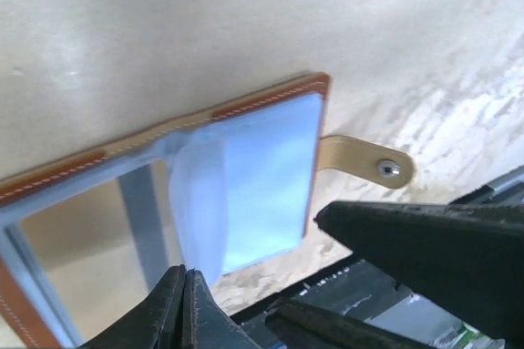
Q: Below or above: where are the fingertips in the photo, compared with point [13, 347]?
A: above
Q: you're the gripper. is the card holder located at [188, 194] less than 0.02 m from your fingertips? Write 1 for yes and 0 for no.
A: 0
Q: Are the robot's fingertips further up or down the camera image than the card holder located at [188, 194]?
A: down
